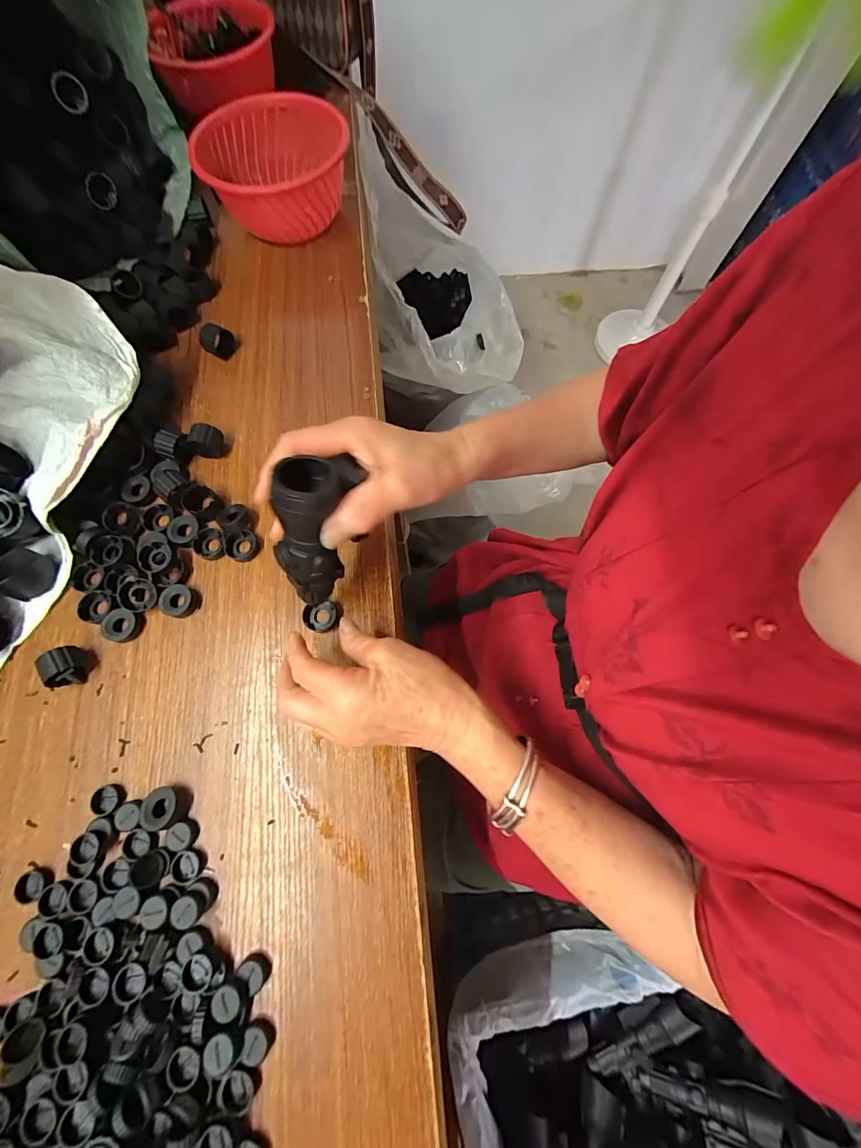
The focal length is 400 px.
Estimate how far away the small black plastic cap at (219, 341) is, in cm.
45.8
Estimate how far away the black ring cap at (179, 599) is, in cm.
37.1
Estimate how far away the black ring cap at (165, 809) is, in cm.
31.7
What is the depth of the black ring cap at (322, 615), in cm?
36.6
